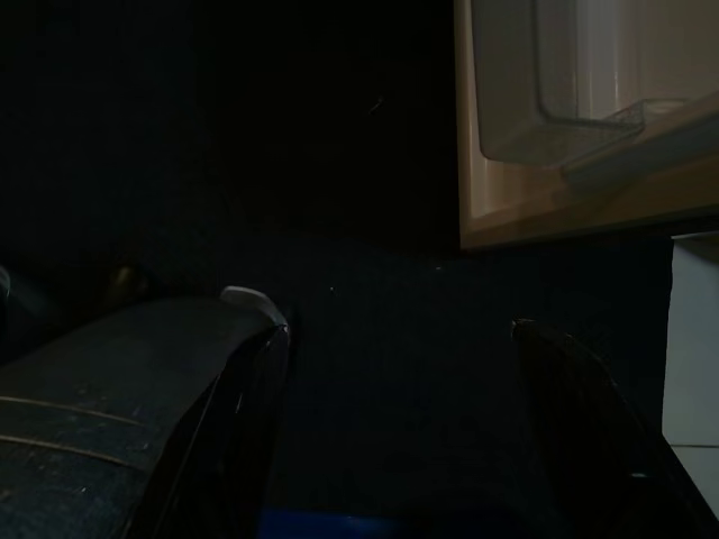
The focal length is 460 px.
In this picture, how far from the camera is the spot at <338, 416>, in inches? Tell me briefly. Approximately 26.2 inches.
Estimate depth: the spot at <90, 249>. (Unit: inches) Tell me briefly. The depth is 24.3 inches.
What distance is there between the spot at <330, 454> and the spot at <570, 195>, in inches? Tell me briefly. My estimate is 20.2 inches.
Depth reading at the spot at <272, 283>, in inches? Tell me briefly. Estimated at 25.4 inches.
